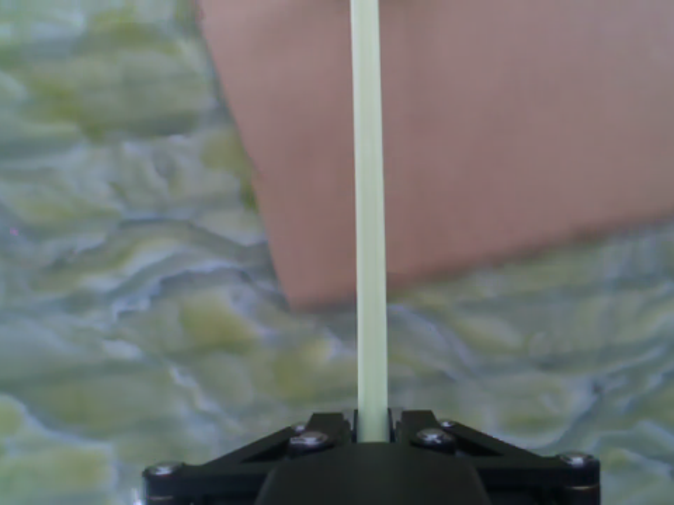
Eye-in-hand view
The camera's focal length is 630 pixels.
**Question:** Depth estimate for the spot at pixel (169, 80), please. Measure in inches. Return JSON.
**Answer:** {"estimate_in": 11.4}

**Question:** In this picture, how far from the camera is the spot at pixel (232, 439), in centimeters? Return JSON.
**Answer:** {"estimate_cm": 36.2}

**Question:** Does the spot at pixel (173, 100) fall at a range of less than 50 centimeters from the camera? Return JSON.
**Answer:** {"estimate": true}

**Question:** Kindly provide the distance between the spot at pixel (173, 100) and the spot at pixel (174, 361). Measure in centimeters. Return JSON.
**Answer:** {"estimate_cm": 13.7}

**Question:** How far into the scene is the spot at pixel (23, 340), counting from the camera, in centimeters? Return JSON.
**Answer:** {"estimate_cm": 34.1}

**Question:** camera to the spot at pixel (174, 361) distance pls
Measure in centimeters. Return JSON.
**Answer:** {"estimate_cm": 34.4}

